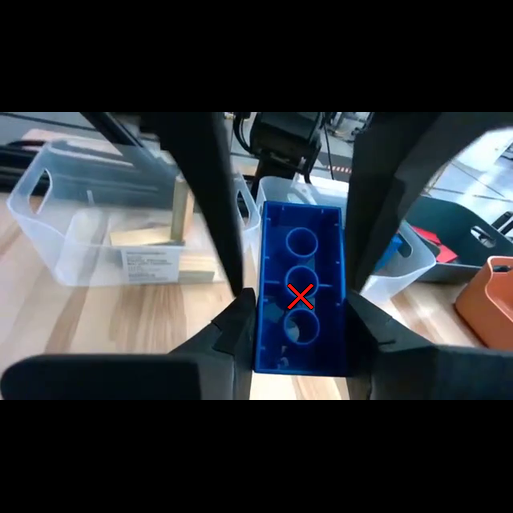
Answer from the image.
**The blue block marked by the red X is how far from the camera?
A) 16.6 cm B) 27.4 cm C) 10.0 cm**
C

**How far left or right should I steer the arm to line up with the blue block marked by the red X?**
Right by 0.5 cm.

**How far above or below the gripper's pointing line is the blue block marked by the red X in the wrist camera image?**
Up by 0.6 cm.

